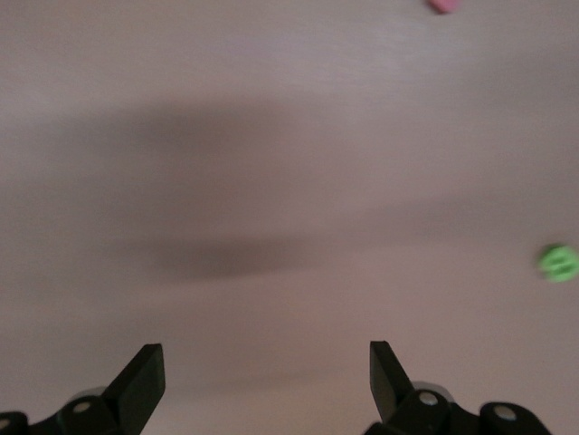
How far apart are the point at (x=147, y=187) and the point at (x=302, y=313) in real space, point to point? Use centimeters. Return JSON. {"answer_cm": 16.2}
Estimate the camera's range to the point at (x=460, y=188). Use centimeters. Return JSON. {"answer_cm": 26.9}
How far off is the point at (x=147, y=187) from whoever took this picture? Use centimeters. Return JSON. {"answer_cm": 26.1}
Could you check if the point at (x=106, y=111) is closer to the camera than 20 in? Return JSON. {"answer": true}
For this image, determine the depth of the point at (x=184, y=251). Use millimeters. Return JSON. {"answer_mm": 279}
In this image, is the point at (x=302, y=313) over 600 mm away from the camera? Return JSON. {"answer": false}
